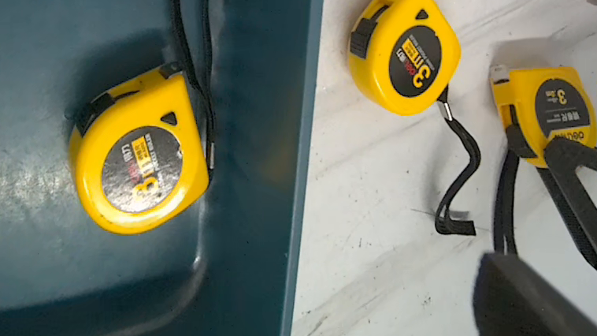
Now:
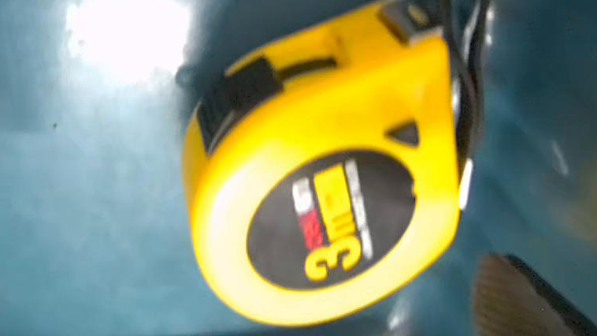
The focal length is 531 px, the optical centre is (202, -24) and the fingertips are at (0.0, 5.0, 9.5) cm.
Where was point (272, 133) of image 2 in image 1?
[110, 122]
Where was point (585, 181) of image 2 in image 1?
[267, 149]
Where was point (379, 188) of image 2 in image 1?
[161, 147]
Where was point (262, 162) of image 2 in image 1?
[106, 137]
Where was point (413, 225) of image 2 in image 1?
[182, 166]
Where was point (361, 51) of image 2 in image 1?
[148, 84]
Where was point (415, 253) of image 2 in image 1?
[186, 183]
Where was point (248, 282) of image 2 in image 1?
[106, 203]
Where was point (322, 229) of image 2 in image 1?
[138, 170]
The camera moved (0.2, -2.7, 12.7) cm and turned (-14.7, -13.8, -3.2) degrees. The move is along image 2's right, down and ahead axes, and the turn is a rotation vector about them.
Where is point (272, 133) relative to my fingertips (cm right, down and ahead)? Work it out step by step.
Same point in image 1: (110, 122)
Lens distortion: small
Corrected for the turn = (110, 122) rotated by (14.7, 13.8, 3.2) degrees = (237, -21)
Shift in y = -21 - 133 = -154 px
Pixels from centre = -21 - (-24) = 3 px
Depth = (focal length * move down - pixels from centre * move ahead) / shift = (531 * (-2.7) - 3 * 12.7) / (-154) = (-1433.7 - 38.1) / (-154) = -1471.8 / (-154) = 9.6 cm
Right of the camera ≈ 1.2 cm
Down from the camera ≈ 2.6 cm
Offset = (right, down, depth) - fingertips = (1.2, 2.6, 9.6) - (0.0, 5.0, 9.5) = (1.2, -2.4, 0.1) cm
Would closing now pinch that exact spot? no
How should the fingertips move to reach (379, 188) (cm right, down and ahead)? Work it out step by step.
Same point in image 1: (161, 147)
Lens distortion: small
Corrected for the turn = (161, 147) rotated by (14.7, 13.8, 3.2) degrees = (284, 7)
Shift in y = 7 - 188 = -181 px
Pixels from centre = 7 - (-24) = 31 px
Depth = (focal length * move down - pixels from centre * move ahead) / shift = (531 * (-2.7) - 31 * 12.7) / (-181) = (-1433.7 - 393.7) / (-181) = -1827.4 / (-181) = 10.1 cm
Right of the camera ≈ 3.3 cm
Down from the camera ≈ 3.8 cm
Offset = (right, down, depth) - fingertips = (3.3, 3.8, 10.1) - (0.0, 5.0, 9.5) = (3.3, -1.2, 0.6) cm
Would closing now pinch that exact spot? maybe
